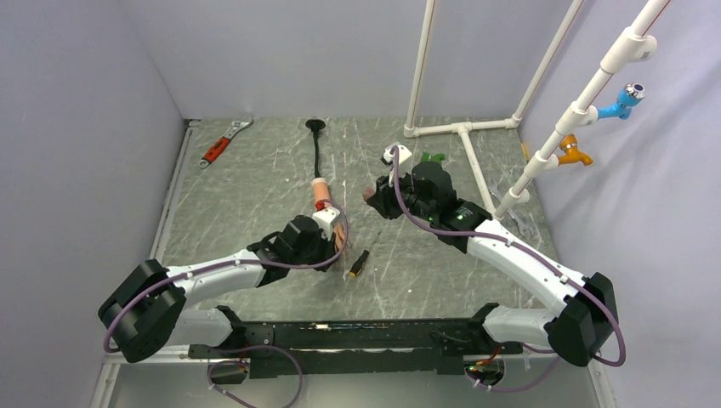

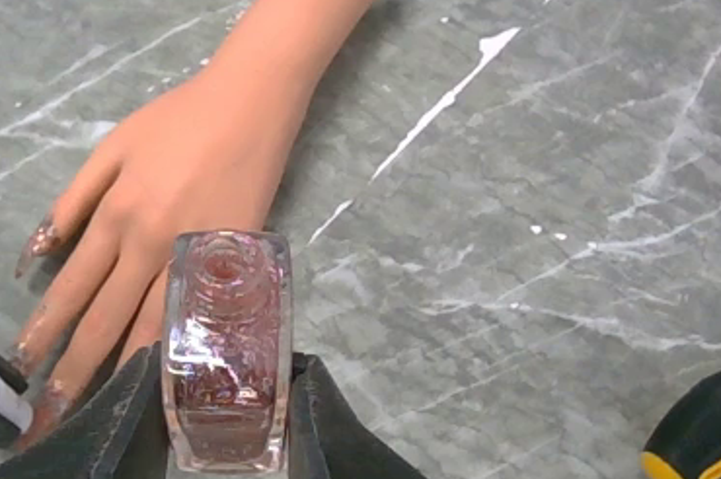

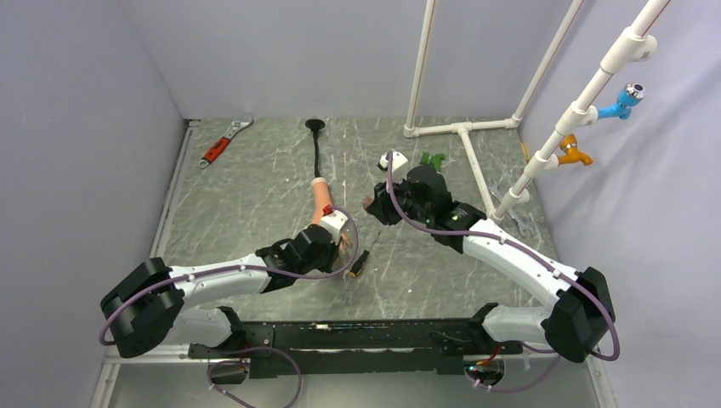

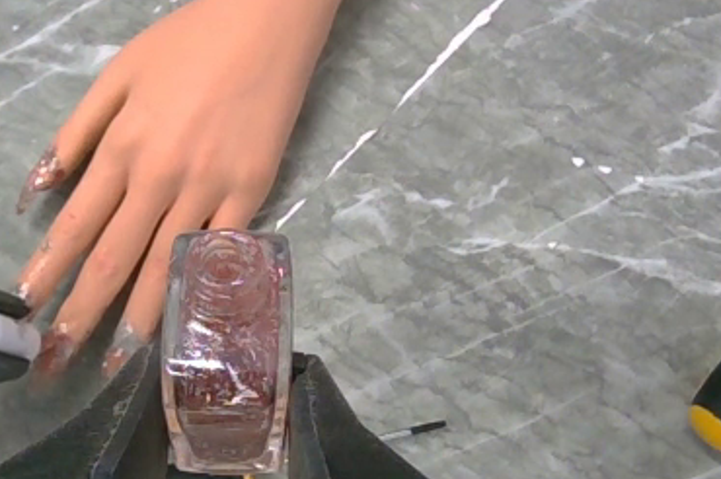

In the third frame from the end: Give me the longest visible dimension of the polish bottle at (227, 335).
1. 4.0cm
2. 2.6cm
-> 1
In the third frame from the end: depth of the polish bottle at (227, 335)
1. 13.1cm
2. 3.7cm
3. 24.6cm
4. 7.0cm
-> 1
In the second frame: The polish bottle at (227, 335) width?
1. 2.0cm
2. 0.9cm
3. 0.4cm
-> 1
